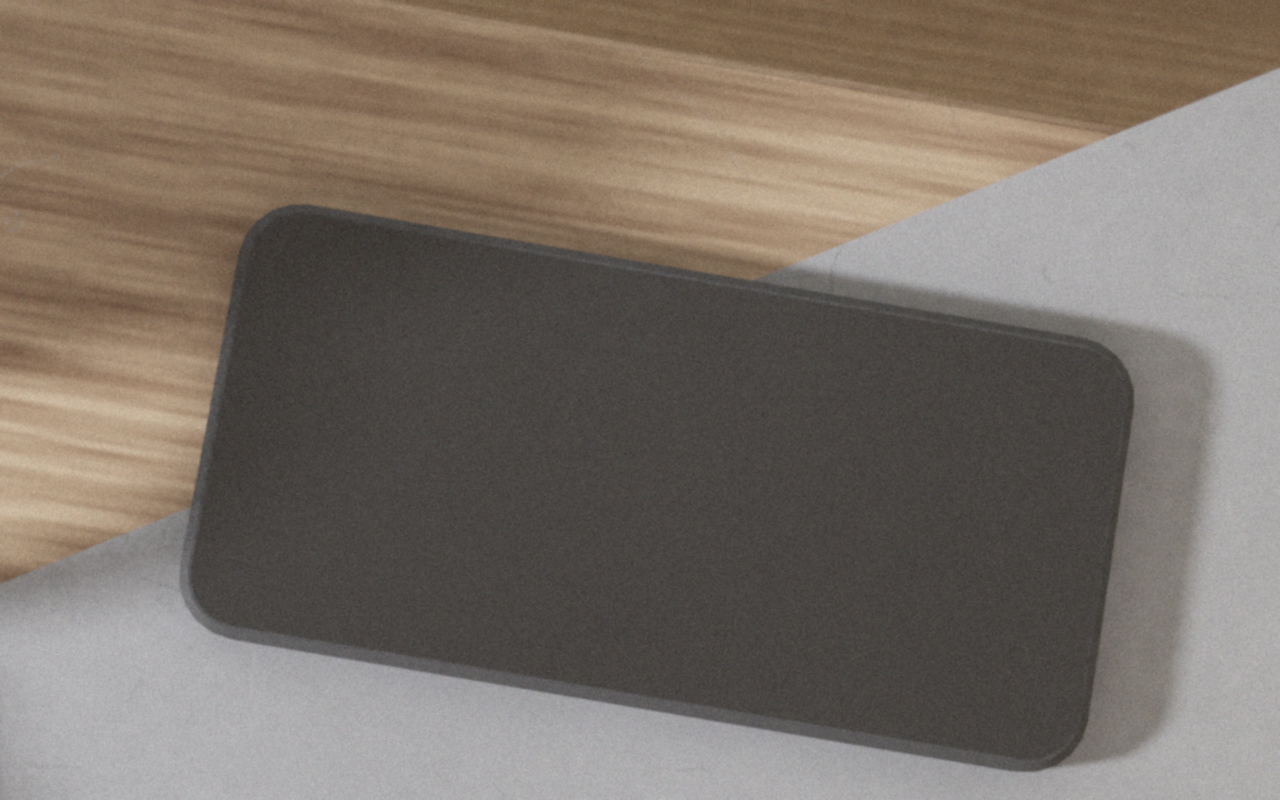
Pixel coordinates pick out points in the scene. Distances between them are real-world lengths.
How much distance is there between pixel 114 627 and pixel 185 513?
0.02 metres

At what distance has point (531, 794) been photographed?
0.48 meters

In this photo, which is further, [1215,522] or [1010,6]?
[1010,6]

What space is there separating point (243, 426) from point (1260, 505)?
16.8 centimetres

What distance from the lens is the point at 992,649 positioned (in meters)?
0.48

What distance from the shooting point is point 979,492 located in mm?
484

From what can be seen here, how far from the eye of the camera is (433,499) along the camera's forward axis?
18.89 inches

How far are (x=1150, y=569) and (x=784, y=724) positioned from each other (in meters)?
0.07

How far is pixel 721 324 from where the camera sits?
0.48m

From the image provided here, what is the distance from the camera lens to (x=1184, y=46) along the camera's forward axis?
1.15 m

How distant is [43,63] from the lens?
0.49 metres

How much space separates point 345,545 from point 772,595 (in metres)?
0.07

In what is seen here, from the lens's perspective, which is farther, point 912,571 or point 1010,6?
point 1010,6

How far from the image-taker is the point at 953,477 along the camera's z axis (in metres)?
0.48

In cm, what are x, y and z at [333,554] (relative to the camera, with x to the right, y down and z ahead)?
(-4.9, 2.5, 47.8)

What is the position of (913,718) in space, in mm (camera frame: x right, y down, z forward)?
(44, 51, 479)

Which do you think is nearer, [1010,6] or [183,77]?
[183,77]
